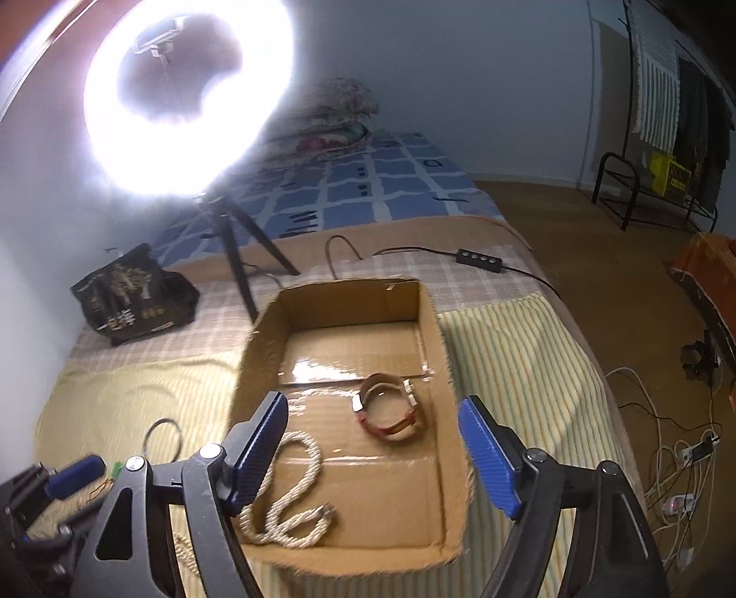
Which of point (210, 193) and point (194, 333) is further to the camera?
point (194, 333)

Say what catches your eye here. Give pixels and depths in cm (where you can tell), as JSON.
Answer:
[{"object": "cardboard box", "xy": [350, 304], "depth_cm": 31.5}, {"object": "black bag", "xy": [134, 295], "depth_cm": 32.9}, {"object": "red bracelet", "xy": [391, 414]}, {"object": "cream rope necklace", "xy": [295, 497]}, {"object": "floor", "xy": [567, 222], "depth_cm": 111.0}, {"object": "black bangle", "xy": [161, 435]}]

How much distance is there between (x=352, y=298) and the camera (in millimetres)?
310

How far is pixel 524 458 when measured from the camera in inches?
2.70

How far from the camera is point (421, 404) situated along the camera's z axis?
0.258 m

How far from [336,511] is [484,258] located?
0.369 meters

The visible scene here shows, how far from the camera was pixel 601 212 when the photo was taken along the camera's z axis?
1172 mm

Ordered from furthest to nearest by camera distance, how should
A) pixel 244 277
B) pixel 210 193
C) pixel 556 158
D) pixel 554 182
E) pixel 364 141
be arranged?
pixel 554 182
pixel 556 158
pixel 364 141
pixel 244 277
pixel 210 193

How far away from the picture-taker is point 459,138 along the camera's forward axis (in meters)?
1.290

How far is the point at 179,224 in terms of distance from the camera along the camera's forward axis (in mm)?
769

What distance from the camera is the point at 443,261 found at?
0.408 meters

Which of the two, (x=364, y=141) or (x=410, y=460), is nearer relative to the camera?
(x=410, y=460)

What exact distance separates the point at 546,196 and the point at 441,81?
882 mm

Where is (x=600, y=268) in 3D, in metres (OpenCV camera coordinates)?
(0.954, -0.213, 0.869)

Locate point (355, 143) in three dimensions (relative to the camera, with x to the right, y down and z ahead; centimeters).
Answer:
(-5.4, -65.8, 91.1)

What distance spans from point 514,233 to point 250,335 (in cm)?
46.7

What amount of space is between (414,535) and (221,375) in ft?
0.900

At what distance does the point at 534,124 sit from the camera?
3.815 feet
